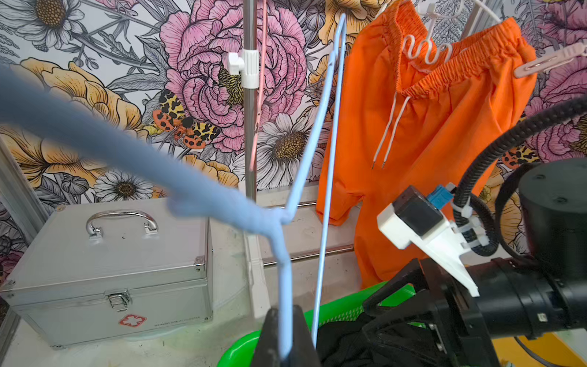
The estimated depth of the spot at pixel (200,124) from the camera is 59.8 cm.
The estimated depth of the spot at pixel (37,195) from the camera is 53.7 cm.
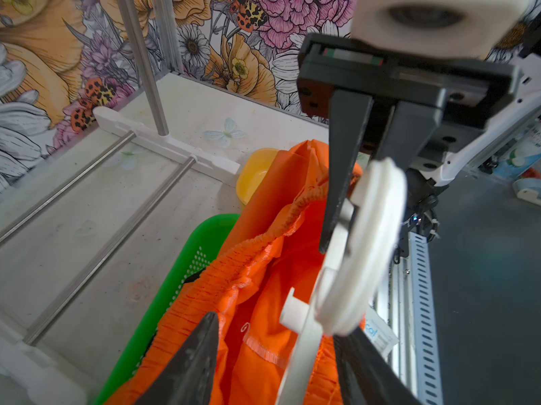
The estimated depth of the spot at pixel (130,157) from the camera is 54.1 cm.
The estimated depth of the spot at pixel (438,316) from the camera is 42.6 cm.
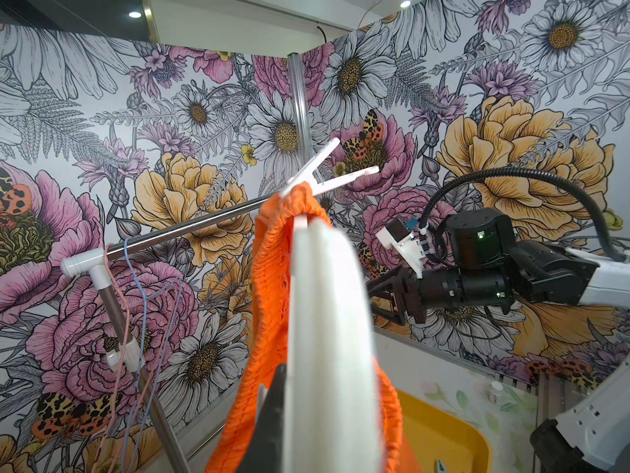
The estimated depth of the spot at pixel (50,116) from the camera is 47.9 cm.
The estimated depth of the spot at pixel (204,433) from the camera is 72.6 cm.
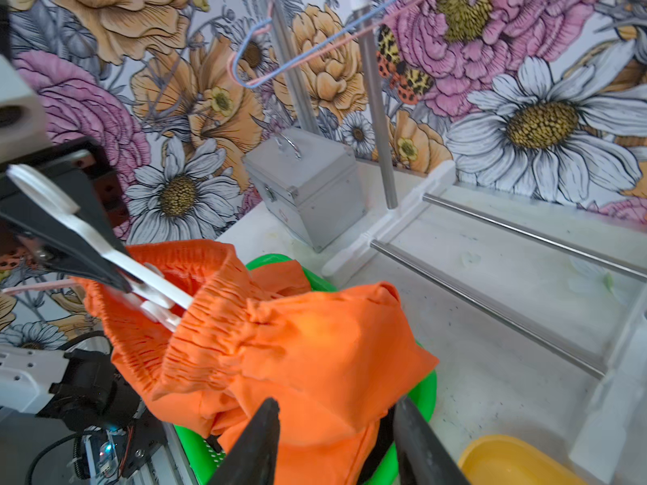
The estimated depth of the spot at pixel (64,59) from the camera is 52.6 cm.
The estimated depth of the spot at pixel (538,391) from the camera is 32.6 cm.
